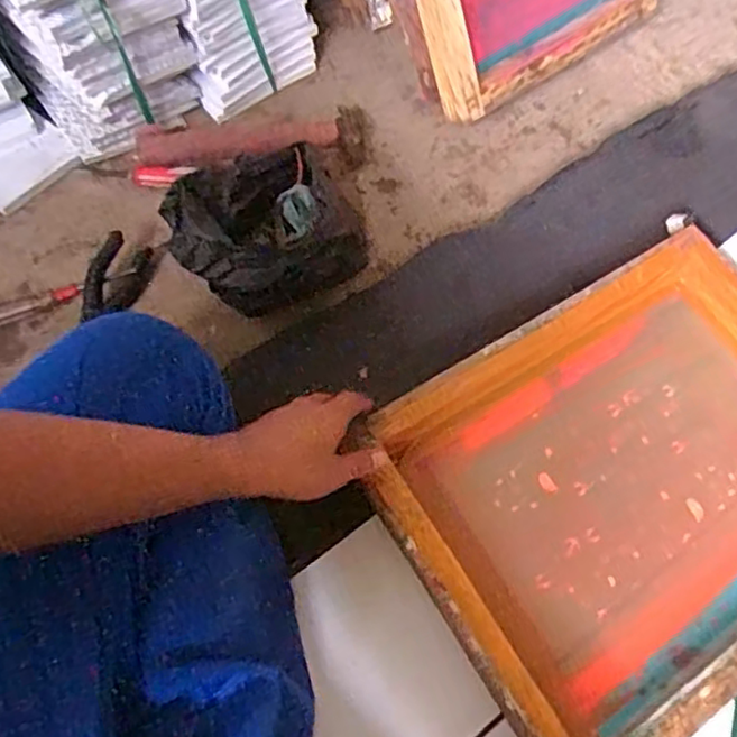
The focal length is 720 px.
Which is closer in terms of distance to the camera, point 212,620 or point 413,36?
point 212,620

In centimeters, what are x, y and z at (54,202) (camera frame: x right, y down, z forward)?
(-35.6, -19.3, 85.1)

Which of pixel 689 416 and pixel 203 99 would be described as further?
pixel 203 99

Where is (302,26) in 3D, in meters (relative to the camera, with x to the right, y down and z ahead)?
(-0.080, -0.428, 0.887)

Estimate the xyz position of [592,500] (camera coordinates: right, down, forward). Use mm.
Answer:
(217, 125, 685)

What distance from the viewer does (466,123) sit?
886mm

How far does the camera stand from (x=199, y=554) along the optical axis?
0.576m

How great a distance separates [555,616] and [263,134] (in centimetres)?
61.9

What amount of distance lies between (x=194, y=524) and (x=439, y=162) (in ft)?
1.717

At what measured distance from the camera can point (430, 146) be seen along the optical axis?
88.1 centimetres

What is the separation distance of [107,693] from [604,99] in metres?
0.841

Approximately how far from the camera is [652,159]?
0.837 metres

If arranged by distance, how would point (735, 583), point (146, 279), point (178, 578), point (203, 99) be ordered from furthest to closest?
point (203, 99) → point (146, 279) → point (735, 583) → point (178, 578)

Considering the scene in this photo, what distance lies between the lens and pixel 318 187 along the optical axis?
77.6 cm

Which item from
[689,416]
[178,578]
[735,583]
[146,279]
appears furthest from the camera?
[146,279]

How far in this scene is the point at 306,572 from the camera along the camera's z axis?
2.158 feet

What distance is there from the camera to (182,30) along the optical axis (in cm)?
80.4

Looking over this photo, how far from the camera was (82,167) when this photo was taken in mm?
854

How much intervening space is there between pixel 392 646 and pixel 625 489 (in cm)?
26.3

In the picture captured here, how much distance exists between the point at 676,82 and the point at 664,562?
0.630 metres

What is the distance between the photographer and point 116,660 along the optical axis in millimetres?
532

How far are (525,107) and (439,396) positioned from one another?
0.444 metres

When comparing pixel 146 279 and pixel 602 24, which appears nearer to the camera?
pixel 146 279
